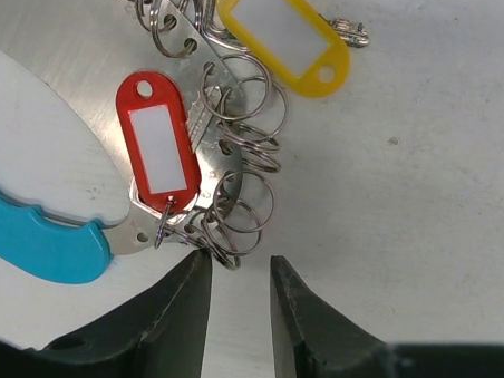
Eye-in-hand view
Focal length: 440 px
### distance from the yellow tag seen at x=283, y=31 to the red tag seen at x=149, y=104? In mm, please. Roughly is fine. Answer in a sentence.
The distance from the yellow tag seen at x=283, y=31 to the red tag seen at x=149, y=104 is 50 mm.

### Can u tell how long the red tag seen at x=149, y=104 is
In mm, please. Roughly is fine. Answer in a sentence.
The span of the red tag seen at x=149, y=104 along its longest direction is 50 mm.

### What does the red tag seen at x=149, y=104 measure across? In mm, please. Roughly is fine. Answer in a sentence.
The breadth of the red tag seen at x=149, y=104 is about 22 mm.

